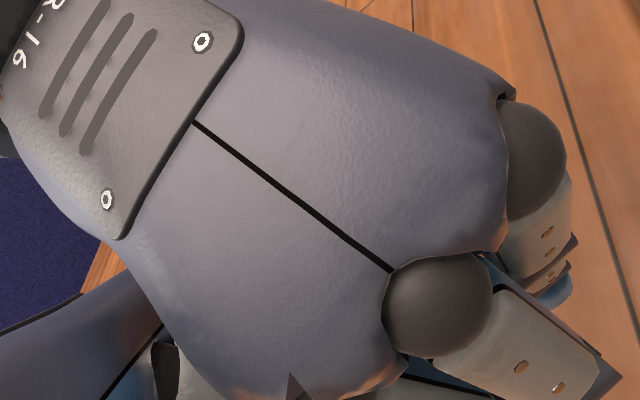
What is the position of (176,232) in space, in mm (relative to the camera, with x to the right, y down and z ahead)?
(-18, 4, 51)

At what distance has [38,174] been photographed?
0.241 feet

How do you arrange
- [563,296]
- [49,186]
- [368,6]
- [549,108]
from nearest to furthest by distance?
1. [49,186]
2. [563,296]
3. [549,108]
4. [368,6]

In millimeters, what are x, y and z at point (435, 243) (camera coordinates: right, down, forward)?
(11, 4, 41)

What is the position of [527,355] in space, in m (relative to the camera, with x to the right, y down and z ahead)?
(0.025, 0.019, 0.050)

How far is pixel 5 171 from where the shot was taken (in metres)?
1.273

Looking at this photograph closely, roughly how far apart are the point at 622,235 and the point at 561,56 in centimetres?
13.5

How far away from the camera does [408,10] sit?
44.7cm

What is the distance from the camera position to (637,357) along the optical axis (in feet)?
0.585

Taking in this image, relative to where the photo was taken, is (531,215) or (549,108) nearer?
(531,215)

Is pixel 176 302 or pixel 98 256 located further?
pixel 98 256

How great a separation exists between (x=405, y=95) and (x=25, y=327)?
7.2 centimetres

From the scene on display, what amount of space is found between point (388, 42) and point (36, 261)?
1.496 metres

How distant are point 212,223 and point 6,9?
2.07 inches

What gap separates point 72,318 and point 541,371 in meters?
0.073

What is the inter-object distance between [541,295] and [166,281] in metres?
0.084

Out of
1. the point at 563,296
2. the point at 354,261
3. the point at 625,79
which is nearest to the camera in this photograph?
the point at 354,261

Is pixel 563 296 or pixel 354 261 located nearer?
pixel 354 261

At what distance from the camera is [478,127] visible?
41 mm

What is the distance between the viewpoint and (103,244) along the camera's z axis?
1.093 meters

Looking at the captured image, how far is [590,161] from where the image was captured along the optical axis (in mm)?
230

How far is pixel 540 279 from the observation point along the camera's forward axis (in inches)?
3.20

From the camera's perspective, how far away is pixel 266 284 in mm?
45
